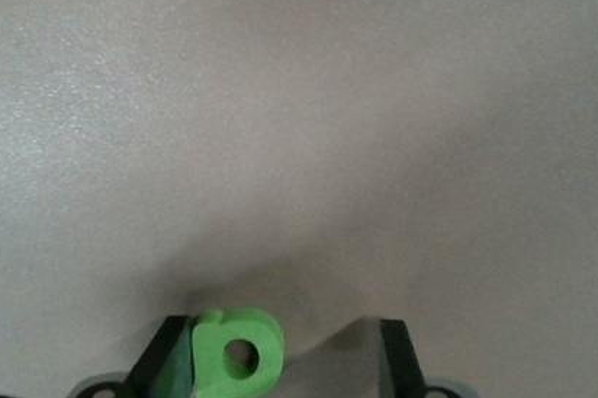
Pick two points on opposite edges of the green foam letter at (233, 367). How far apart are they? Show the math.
Actual size ≈ 2.4 cm
Edges: (195, 370), (282, 365)
Size in the image = √((282 − 195)² + (370 − 365)²) = 87 px
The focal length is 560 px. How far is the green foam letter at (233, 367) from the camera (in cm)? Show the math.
Depth = focal length × actual size / size in the image = 560 × 2.4 / 87 = 15.4 cm
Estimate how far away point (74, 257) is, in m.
0.15
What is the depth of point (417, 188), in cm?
15.6
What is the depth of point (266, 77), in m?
0.15
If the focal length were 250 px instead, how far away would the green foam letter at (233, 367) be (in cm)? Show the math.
Depth = focal length × actual size / size in the image = 250 × 2.4 / 87 = 6.9 cm
